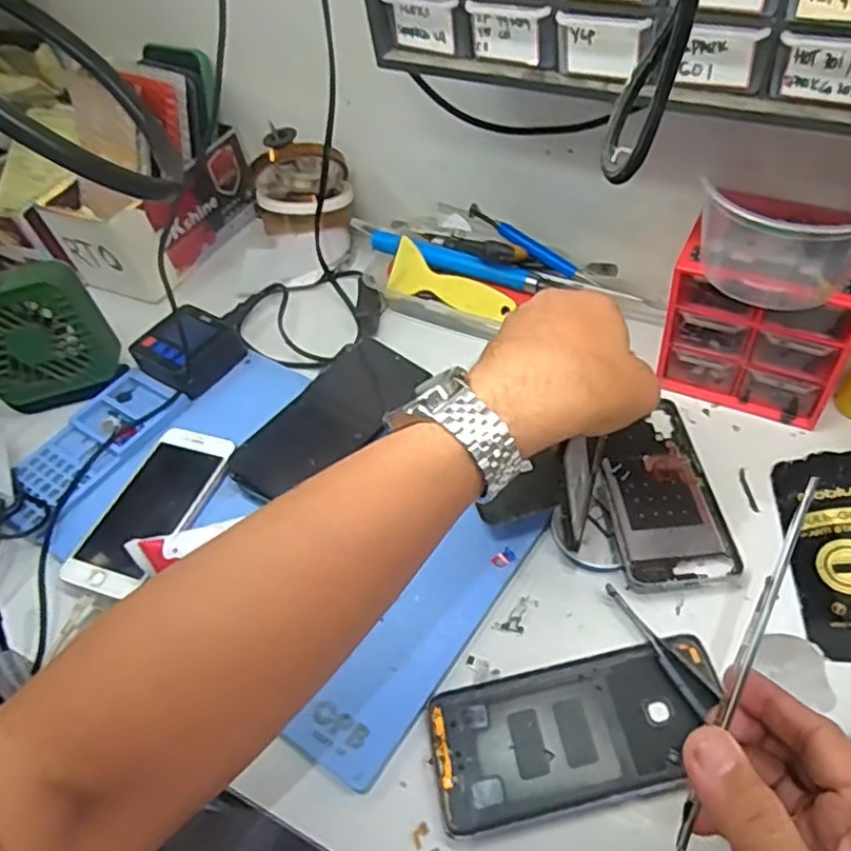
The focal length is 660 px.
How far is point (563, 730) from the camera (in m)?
0.371
